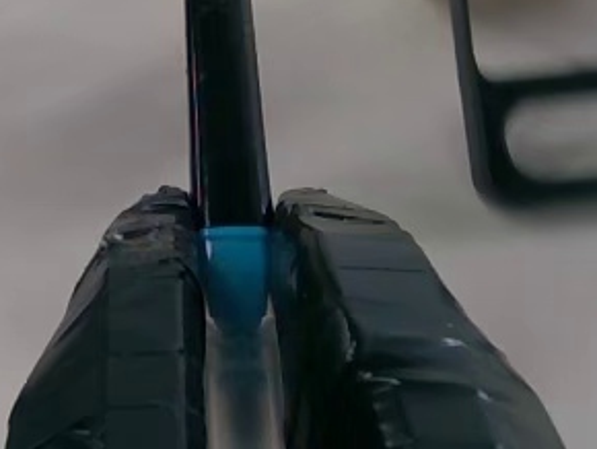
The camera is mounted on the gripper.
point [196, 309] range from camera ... 7.1 centimeters.
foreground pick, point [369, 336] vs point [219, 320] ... Point [369, 336].
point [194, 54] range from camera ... 10.4 centimeters.
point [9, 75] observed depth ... 28.9 centimeters.
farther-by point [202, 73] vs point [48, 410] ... 4.2 centimeters.
